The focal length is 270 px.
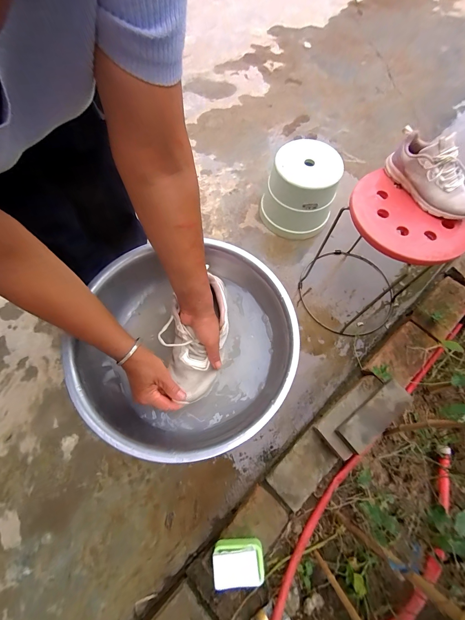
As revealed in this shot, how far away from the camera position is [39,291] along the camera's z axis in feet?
1.14

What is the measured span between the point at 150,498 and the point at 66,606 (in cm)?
29.8

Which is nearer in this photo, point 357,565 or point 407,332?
point 357,565

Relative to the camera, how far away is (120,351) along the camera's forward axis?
1.348 ft

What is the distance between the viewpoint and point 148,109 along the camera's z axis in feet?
0.82

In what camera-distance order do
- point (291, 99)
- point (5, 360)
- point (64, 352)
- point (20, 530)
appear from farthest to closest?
1. point (291, 99)
2. point (5, 360)
3. point (20, 530)
4. point (64, 352)

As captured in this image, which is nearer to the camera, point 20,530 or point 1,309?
point 20,530

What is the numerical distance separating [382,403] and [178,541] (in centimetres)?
68.5

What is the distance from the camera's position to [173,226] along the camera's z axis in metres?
0.35

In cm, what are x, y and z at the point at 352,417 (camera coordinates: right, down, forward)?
(32.3, 29.0, 73.4)

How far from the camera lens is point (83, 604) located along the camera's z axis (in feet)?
2.31

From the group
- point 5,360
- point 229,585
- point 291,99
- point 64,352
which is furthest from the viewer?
point 291,99

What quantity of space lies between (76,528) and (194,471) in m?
0.35

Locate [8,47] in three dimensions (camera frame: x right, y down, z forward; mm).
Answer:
(-154, -180, 188)

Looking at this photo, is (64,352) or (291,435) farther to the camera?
(291,435)

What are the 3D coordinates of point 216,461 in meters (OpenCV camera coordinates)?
(-0.049, 0.463, 0.833)

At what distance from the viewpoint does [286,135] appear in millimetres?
1370

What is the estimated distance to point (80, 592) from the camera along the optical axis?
715mm

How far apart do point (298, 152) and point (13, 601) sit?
1583mm

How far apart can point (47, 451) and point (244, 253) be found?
2.856 feet

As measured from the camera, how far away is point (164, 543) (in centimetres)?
75.8

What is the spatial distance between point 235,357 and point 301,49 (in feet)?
6.82

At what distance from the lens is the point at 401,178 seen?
0.68 metres
